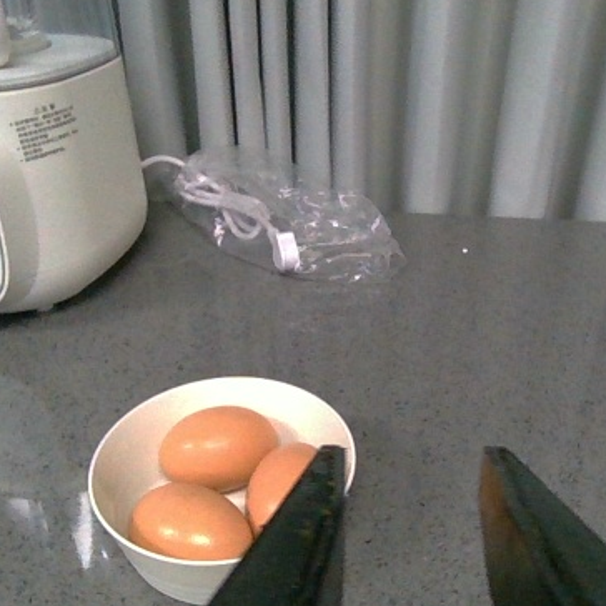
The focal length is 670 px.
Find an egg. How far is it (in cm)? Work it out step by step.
Position in the image: (183, 520)
Edge pixels: (186, 559), (198, 487)
Size in pixels = sqrt((198 - 186)^2 + (559 - 487)^2) = 73 px
Real size: about 3.1 cm
Depth = focal length * real size / size in pixels = 670 * 3.1 / 73 = 28.5 cm
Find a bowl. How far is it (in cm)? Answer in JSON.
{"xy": [124, 470], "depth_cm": 31.3}
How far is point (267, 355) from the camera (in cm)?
45.8
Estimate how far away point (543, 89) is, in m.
0.62
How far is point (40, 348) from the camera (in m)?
0.46
